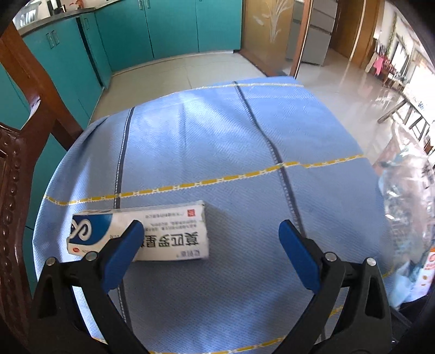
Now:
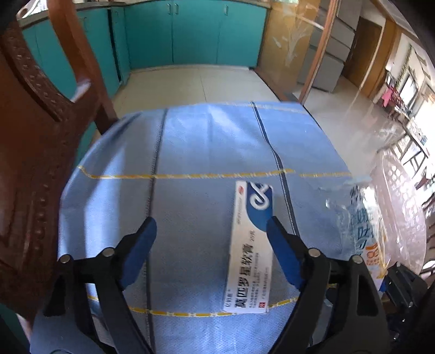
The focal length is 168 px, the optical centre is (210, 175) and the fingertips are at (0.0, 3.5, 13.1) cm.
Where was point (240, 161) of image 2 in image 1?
[224, 160]
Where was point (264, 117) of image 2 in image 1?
[250, 97]
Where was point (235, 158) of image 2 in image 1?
[217, 156]
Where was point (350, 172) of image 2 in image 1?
[363, 153]
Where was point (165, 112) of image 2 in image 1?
[131, 112]
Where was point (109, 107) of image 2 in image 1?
[68, 120]
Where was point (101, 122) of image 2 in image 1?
[63, 139]
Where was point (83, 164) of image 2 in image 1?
[48, 192]
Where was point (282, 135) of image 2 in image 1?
[275, 115]
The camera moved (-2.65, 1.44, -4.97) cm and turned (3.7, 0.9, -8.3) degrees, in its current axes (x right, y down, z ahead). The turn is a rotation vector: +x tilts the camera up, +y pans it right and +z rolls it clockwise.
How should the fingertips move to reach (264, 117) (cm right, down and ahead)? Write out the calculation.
In image 1: (250, 97)
Lens distortion: too large to triangulate
Depth ≈ 26.5 cm
Right of the camera ≈ 9.2 cm
Down from the camera ≈ -9.8 cm
From the fingertips = (right, down, depth) − fingertips = (9.2, -9.8, 26.5) − (0.0, 3.5, 13.1) = (9.2, -13.3, 13.4) cm
Would closing now pinch that exact spot? no
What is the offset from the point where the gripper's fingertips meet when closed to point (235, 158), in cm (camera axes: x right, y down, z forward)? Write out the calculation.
In image 1: (217, 156)
Lens distortion: small
With the camera's turn undone = (217, 156) rotated by (-3.7, -0.9, 8.3) degrees = (216, 168)
Disparity in x = 216 − 235 = -19 px
Pixels from centre = 216 − 210 = 6 px
Depth = (focal length × move right − pixels from centre × move ahead) ÷ disparity = (168 × (-2.65) − 6 × (-4.97)) ÷ (-19) = (-445.2 − (-29.82)) ÷ (-19) = -415.38 ÷ (-19) = 21.9 cm
Right of the camera = (x − centre x) × depth ÷ focal length = (235 − 210) × 21.9 ÷ 168 = 3.3 cm
Down from the camera = (y − centre y) × depth ÷ focal length = (158 − 175) × 21.9 ÷ 168 = -2.2 cm
From the fingertips = (right, down, depth) − fingertips = (3.3, -2.2, 21.9) − (0.0, 3.5, 13.1) = (3.3, -5.7, 8.8) cm
Would closing now pinch that exact spot? no
